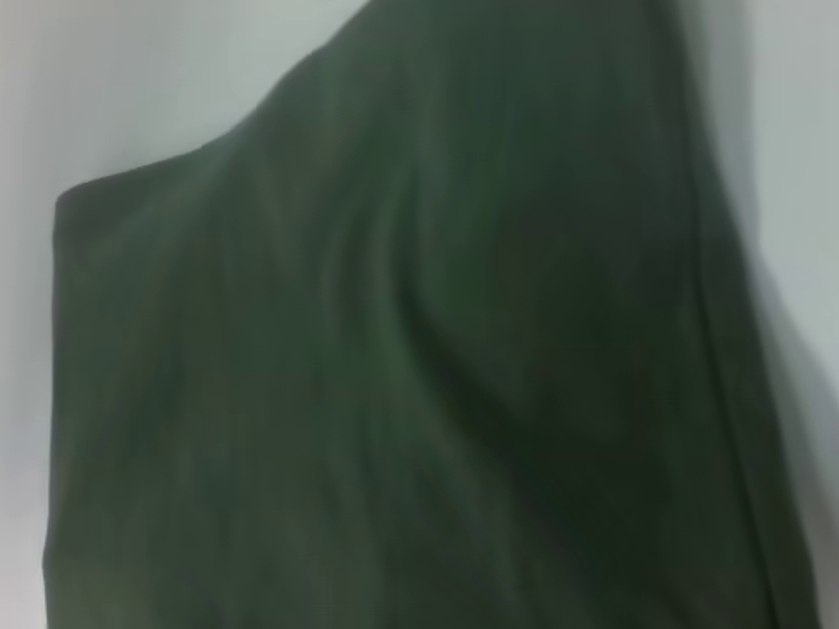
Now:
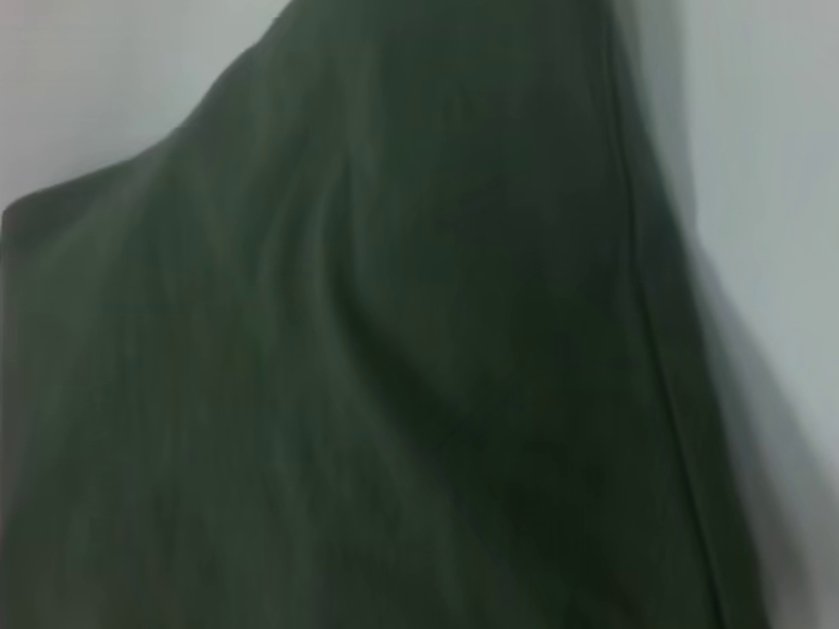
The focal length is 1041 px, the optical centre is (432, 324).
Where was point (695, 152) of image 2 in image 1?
[758, 169]
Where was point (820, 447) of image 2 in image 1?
out of view
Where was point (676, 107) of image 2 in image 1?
[740, 125]
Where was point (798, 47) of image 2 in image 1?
out of view
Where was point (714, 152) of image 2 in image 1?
[776, 170]
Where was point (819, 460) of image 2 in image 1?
out of view
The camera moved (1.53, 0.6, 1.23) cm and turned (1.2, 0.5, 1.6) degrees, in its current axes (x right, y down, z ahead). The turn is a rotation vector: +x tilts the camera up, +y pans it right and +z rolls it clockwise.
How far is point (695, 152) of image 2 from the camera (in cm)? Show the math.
Same point in image 1: (758, 169)
Lens distortion: small
Corrected for the turn = (758, 169) rotated by (-1.2, -0.5, -1.6) degrees = (743, 183)
Parallax in x = 743 − 695 = 48 px
Pixels from centre = 743 − 432 = 311 px
Depth = (focal length × move right − pixels from centre × move ahead) ÷ parallax = (1041 × 1.53 − 311 × 1.23) ÷ 48 = (1592.73 − 382.53) ÷ 48 = 1210.2 ÷ 48 = 25.2 cm
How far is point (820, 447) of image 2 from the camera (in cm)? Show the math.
Same point in image 1: out of view, so can't triangulate
Depth ≈ 22.9 cm
